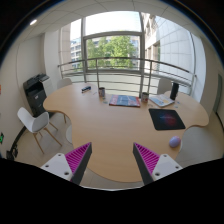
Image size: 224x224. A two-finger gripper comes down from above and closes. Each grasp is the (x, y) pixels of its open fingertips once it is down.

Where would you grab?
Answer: [[169, 138], [179, 146]]

